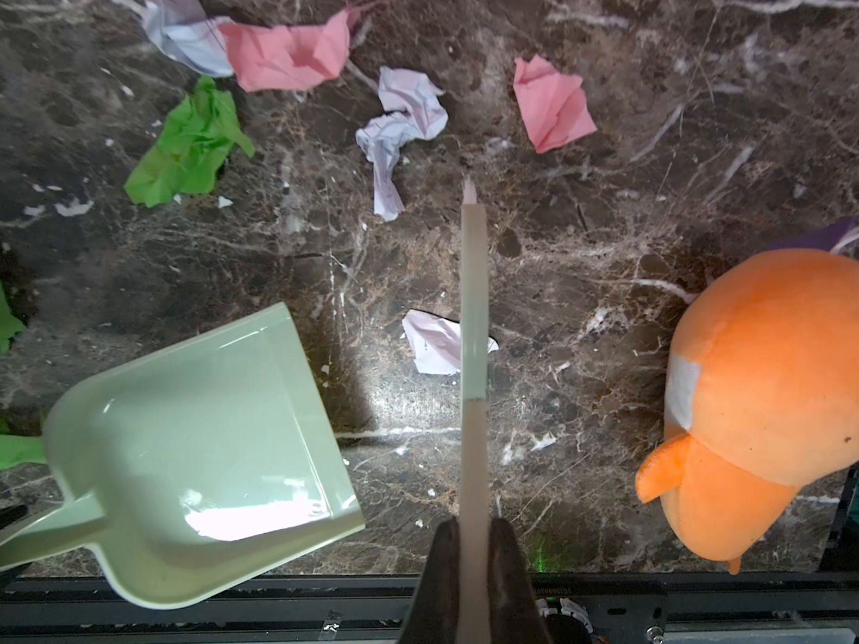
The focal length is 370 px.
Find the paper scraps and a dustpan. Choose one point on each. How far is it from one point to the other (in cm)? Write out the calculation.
Paper scraps: at (403, 121), depth ≈ 20.0 cm
Dustpan: at (189, 443), depth ≈ 21.5 cm
Offset across the image ≈ 21.3 cm
Depth offset = 21.5 − 20.0 = 1.5 cm
Total distance = √(offset across the image² + depth offset²) = √(21.3² + 1.5²) = 21.4 cm
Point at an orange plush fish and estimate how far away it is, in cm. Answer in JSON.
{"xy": [788, 387], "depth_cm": 16.8}
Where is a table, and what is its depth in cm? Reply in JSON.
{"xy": [573, 263], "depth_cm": 24.1}
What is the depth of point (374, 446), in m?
0.262
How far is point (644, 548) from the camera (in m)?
0.296
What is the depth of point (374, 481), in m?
0.268
